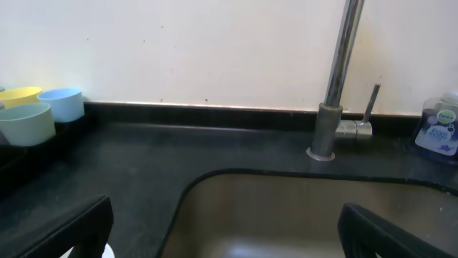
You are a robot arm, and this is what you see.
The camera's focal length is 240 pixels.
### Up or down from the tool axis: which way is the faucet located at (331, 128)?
down

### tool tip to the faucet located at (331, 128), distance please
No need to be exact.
34 cm

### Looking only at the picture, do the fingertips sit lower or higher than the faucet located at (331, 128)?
lower

